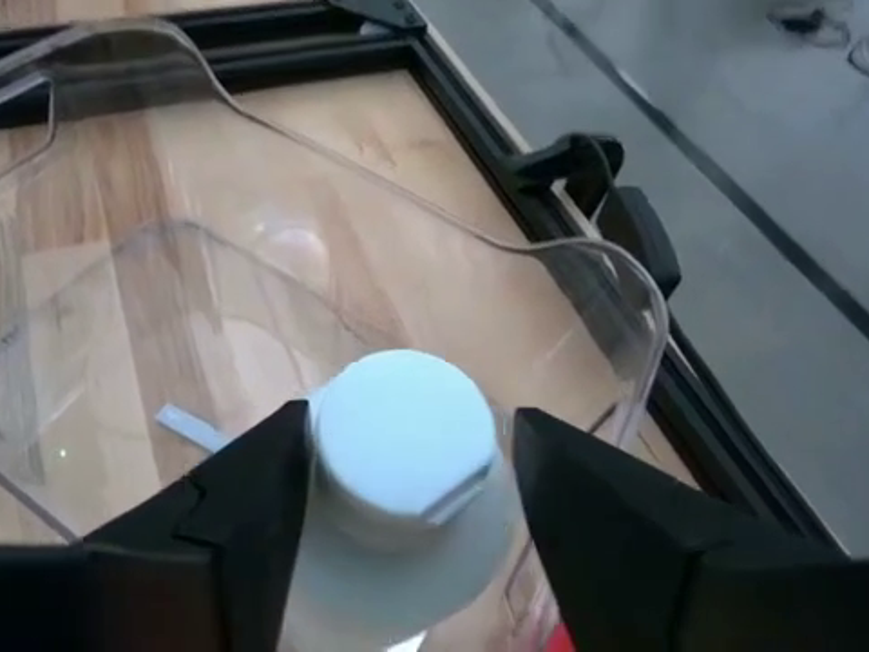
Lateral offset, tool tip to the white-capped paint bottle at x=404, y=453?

0.004 meters left

